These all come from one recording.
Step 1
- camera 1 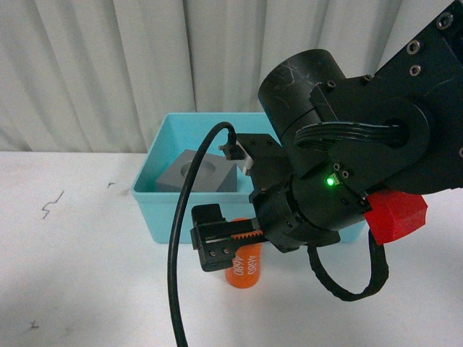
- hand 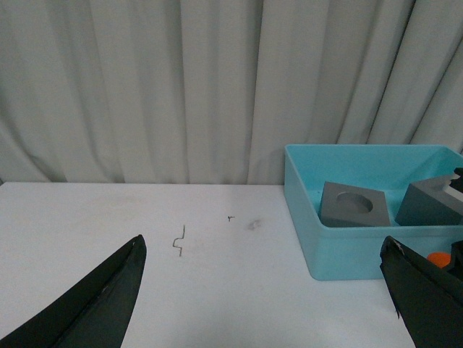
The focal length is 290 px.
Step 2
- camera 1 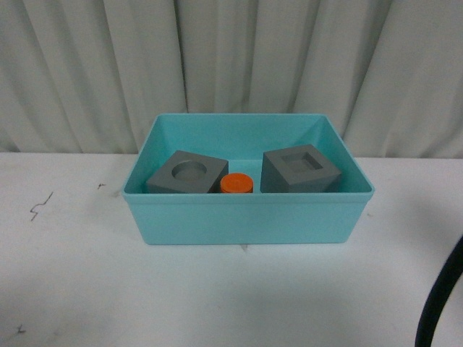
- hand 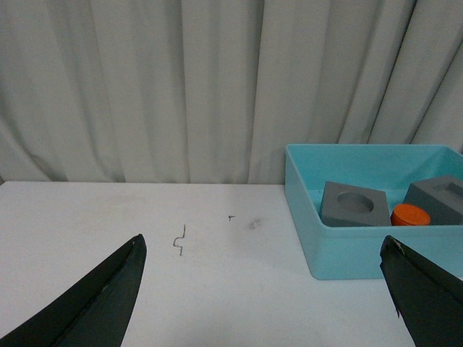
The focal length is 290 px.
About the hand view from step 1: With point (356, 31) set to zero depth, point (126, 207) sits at 0.09 metres.
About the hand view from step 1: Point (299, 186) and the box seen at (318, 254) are 0.11 metres apart.
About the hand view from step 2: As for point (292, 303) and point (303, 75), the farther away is point (303, 75).
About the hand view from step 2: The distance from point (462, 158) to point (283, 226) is 0.35 metres.
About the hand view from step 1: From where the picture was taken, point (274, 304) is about 0.37 metres away.
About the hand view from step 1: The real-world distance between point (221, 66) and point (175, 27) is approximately 0.09 metres.
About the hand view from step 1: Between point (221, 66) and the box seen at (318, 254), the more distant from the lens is point (221, 66).
